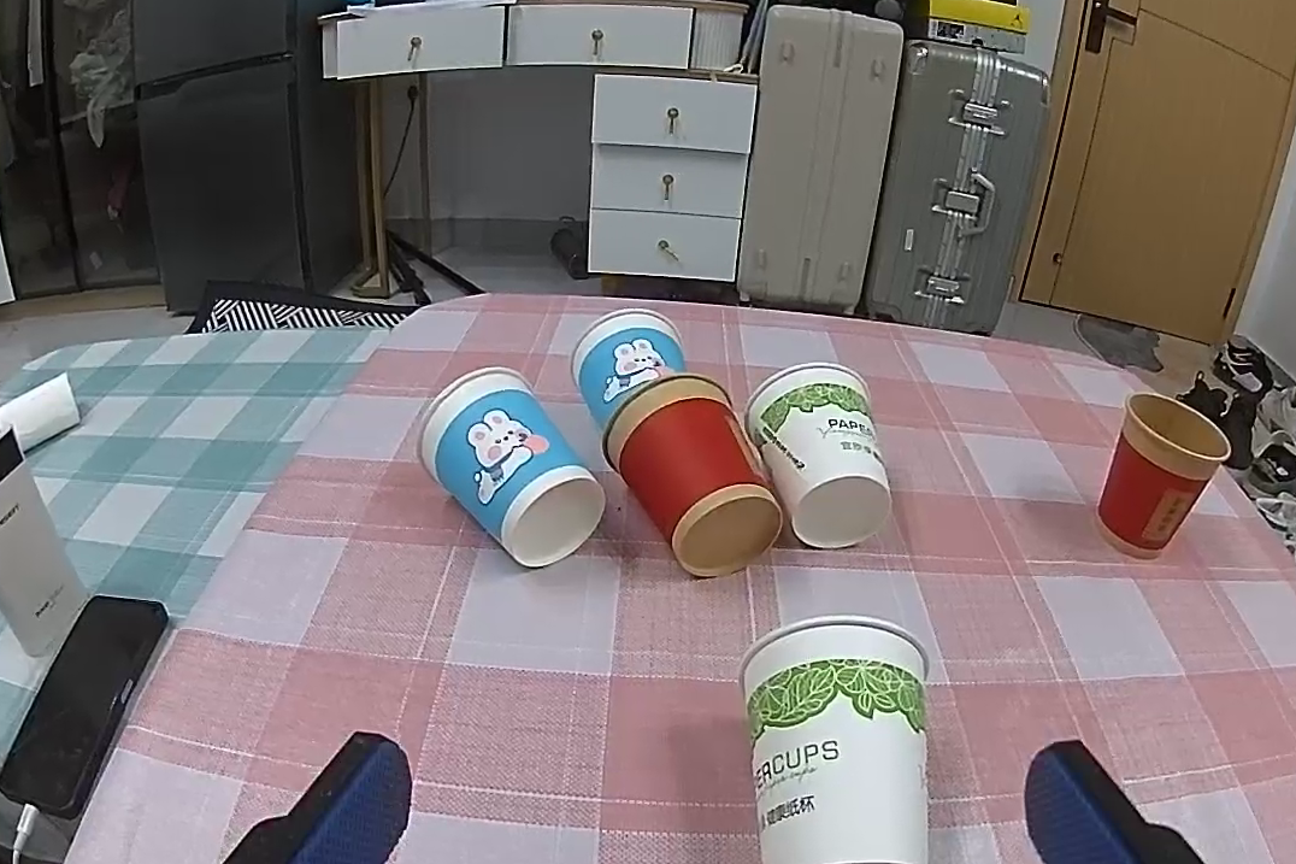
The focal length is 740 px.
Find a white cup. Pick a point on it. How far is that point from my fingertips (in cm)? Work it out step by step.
Where the fingertips would meet: pixel (716, 722), depth ≈ 13.1 cm
White cup: pixel (832, 692), depth ≈ 23.9 cm
Forward = object depth - fingertip depth = 23.9 - 13.1 = 10.8 cm
Right of the fingertips ≈ 3.8 cm
Down from the fingertips ≈ 1.9 cm
Straight-line distance = √(forward² + right² + down²) = √(10.8² + 3.8² + 1.9²) = 11.6 cm
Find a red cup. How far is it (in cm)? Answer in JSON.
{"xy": [1167, 452], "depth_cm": 37.6}
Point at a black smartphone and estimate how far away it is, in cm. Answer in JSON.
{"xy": [123, 636], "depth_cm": 38.0}
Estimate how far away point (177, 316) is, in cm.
165.0
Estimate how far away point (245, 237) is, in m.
1.552
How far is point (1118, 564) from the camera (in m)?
0.420
